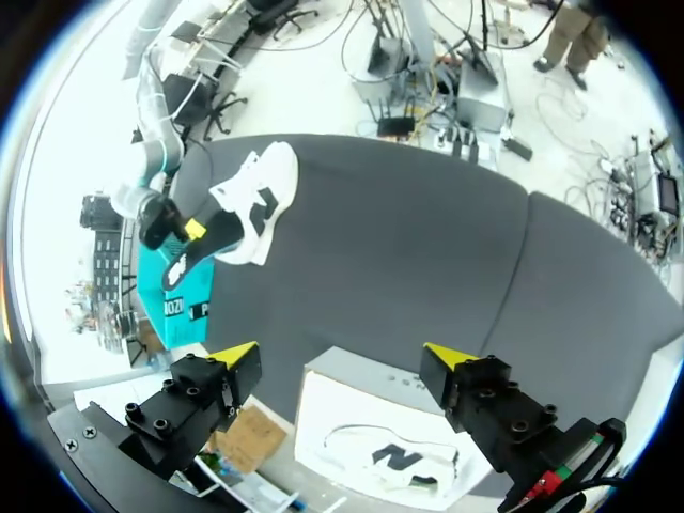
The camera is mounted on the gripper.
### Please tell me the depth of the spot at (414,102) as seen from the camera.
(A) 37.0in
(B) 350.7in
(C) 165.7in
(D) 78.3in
A

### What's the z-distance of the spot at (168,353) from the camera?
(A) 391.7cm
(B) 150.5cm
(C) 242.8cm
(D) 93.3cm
C

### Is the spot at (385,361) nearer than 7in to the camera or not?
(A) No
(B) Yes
A

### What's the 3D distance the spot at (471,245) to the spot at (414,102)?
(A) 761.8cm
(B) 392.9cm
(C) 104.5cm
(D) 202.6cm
C

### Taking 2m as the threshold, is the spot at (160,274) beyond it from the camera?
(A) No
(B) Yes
A

